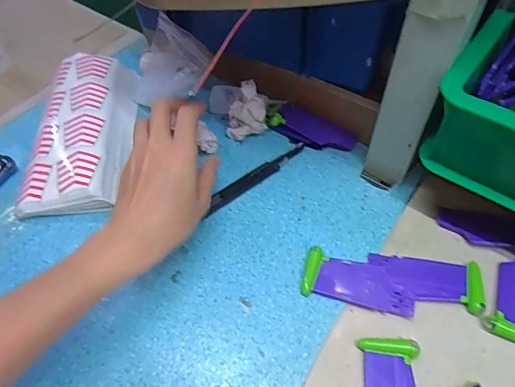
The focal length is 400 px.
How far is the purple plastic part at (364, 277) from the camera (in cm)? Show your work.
Edges: (302, 277), (415, 301)
True size ≈ 9.7 cm
Size in the image = √((415 - 302)² + (301 - 277)²) = 116 px
Depth = focal length × true size / size in the image = 400 × 9.7 / 116 = 33.4 cm
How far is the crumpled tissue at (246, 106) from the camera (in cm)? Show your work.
Edges: (242, 81), (241, 141)
True size ≈ 6.4 cm
Size in the image = √((242 - 241)² + (141 - 81)²) = 60 px
Depth = focal length × true size / size in the image = 400 × 6.4 / 60 = 42.7 cm
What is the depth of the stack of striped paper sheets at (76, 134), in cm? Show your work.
Edges: (110, 57), (61, 214)
True size ≈ 18.3 cm
Size in the image = √((110 - 61)² + (214 - 57)²) = 164 px
Depth = focal length × true size / size in the image = 400 × 18.3 / 164 = 44.6 cm
